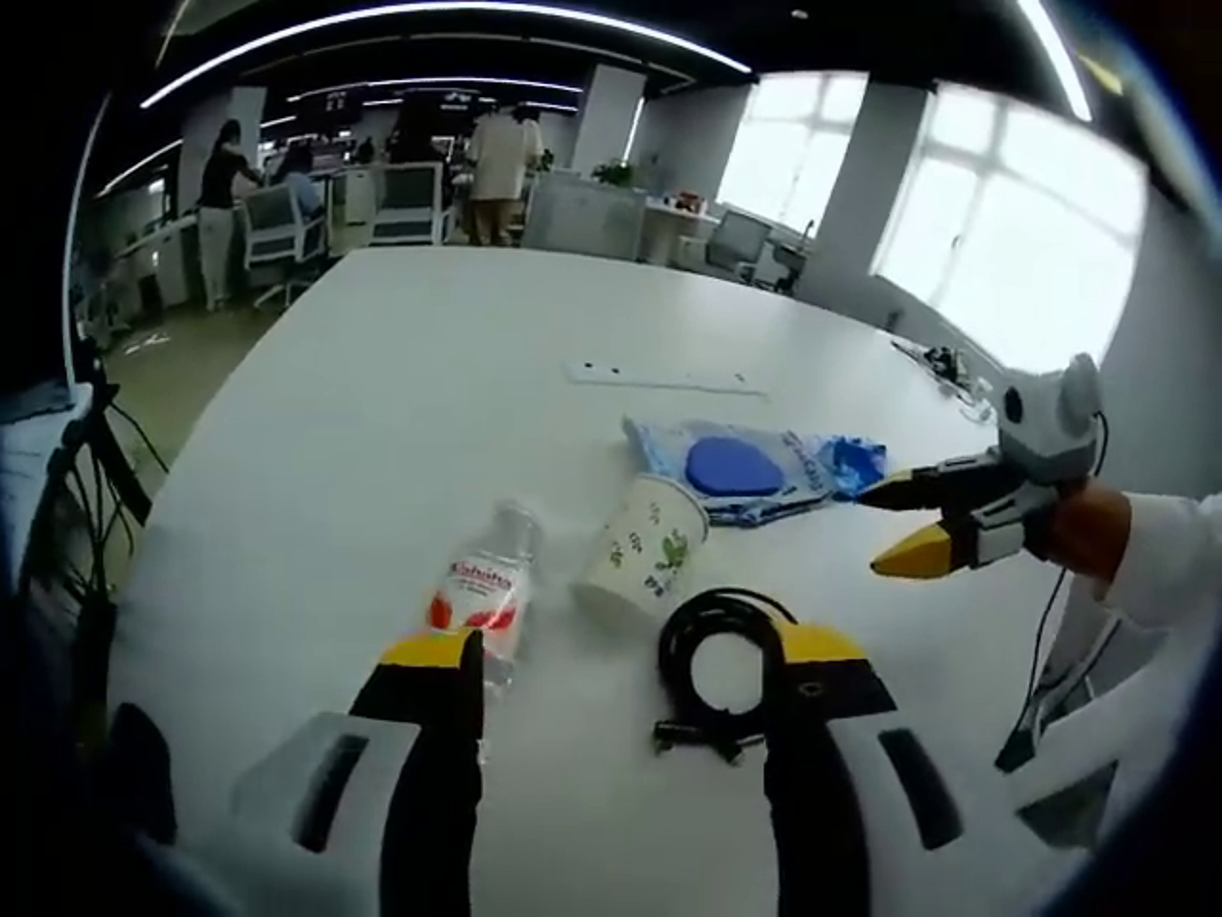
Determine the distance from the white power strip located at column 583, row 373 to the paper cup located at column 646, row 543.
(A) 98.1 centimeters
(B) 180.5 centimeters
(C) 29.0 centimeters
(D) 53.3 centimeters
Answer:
C
